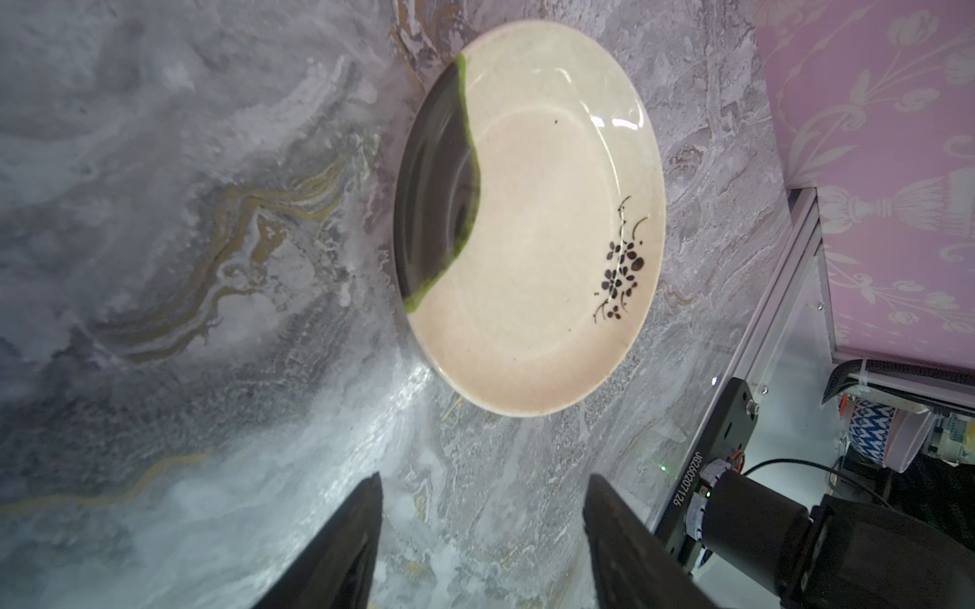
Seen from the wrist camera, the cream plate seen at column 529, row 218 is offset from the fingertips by 2.3 cm right.
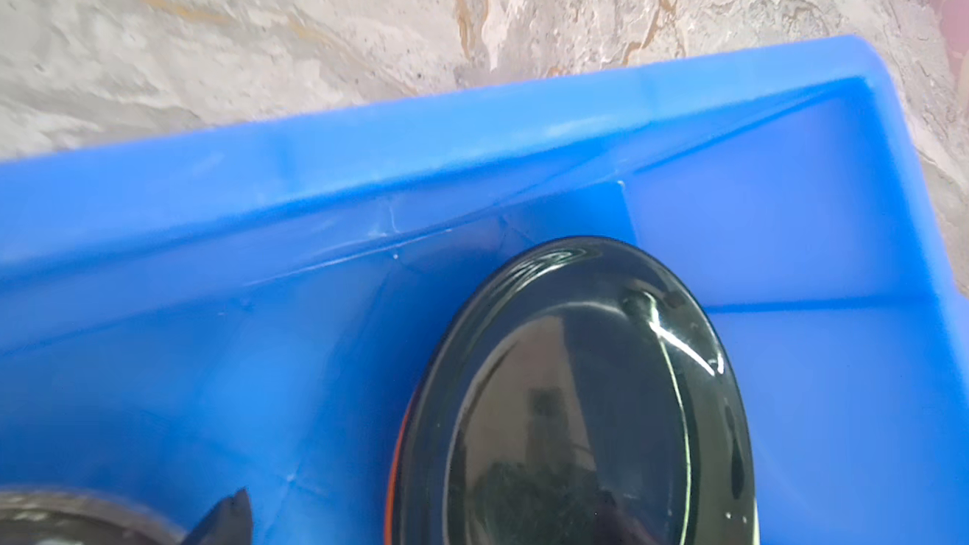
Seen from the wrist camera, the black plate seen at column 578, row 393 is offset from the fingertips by 5.3 cm right.
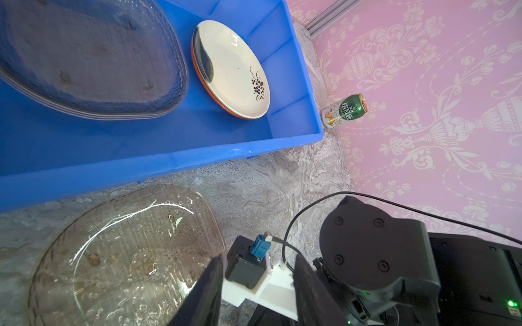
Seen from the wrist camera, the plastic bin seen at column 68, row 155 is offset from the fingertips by 15.7 cm left.
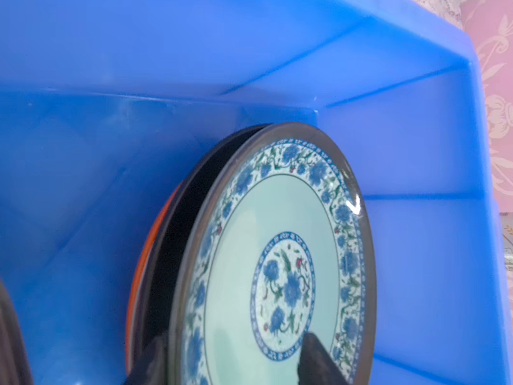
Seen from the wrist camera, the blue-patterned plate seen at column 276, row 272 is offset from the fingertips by 2.1 cm right.
